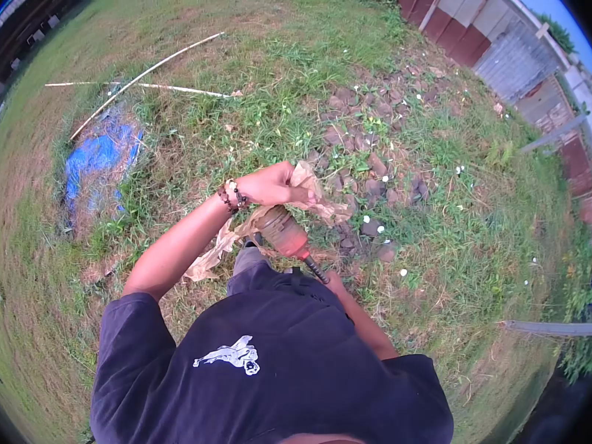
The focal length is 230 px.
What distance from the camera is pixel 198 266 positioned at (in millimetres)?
1136

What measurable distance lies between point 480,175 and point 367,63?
59.48 inches

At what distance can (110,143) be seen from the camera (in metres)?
1.24

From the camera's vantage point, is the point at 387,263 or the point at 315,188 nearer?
the point at 315,188

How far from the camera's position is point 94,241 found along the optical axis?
111.0 centimetres

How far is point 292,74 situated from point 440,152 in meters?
1.35

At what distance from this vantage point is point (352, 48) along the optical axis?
5.324 ft

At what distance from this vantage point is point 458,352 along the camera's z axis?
1257 millimetres

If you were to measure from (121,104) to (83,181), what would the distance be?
0.71m

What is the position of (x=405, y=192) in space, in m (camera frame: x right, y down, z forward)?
(0.830, -0.217, 1.562)

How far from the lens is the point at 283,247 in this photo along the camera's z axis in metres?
0.40

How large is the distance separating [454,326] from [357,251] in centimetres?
102.7

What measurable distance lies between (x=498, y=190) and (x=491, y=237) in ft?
1.62

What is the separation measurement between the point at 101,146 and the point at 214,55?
3.994 feet

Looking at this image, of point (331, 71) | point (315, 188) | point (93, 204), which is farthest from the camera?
point (331, 71)

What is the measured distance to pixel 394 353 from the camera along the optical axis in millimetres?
363

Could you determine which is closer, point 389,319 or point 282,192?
point 282,192

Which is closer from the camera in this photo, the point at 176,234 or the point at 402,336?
the point at 176,234

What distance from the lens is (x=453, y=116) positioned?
1576mm

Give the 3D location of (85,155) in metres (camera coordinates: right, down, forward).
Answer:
(-1.666, -0.516, 1.164)

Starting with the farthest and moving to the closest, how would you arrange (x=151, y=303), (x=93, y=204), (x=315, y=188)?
(x=93, y=204), (x=315, y=188), (x=151, y=303)

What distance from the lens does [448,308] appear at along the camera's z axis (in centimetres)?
128.4

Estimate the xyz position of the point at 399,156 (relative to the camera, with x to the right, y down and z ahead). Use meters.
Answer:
(0.824, -0.507, 1.607)
